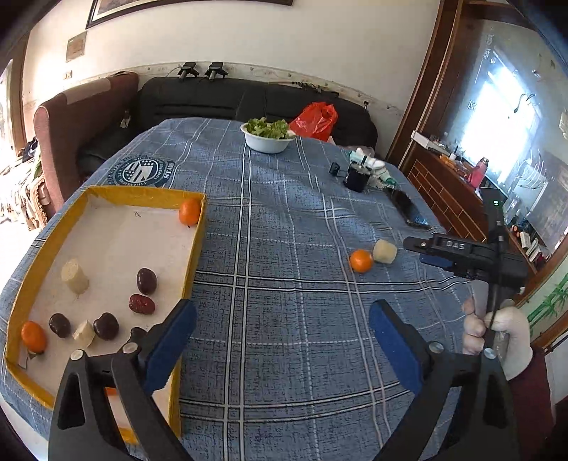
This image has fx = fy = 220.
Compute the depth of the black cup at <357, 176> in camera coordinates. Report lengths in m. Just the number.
0.481

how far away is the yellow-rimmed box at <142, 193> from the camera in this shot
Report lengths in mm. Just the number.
288

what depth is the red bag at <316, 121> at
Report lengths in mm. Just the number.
1024

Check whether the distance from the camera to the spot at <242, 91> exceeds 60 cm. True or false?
true

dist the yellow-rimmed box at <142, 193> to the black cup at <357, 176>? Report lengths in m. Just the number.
0.448

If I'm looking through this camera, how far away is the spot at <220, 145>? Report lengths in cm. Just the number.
53.6

